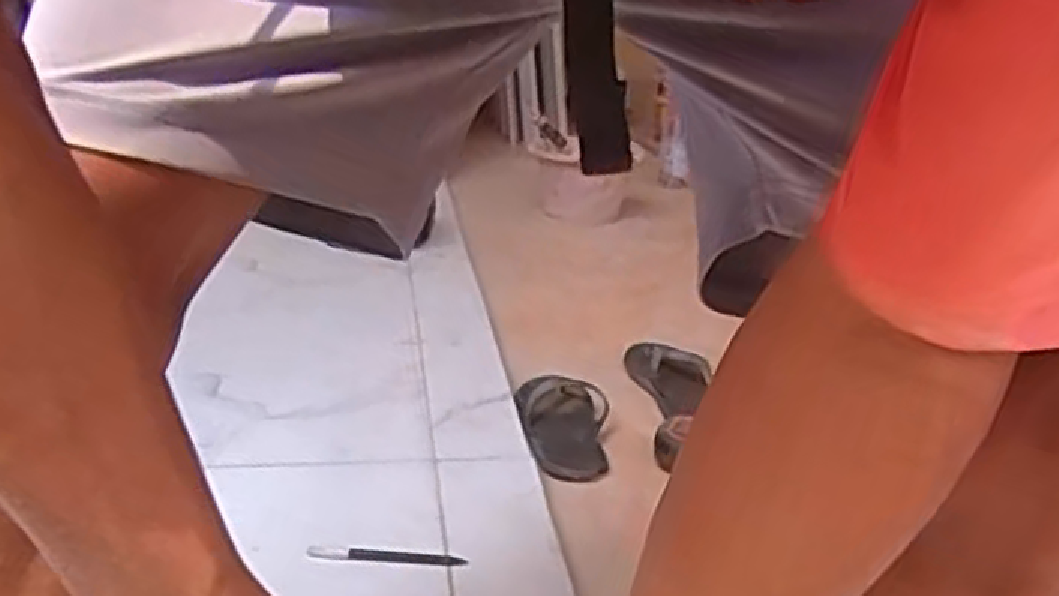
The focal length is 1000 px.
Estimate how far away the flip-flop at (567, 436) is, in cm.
123.9
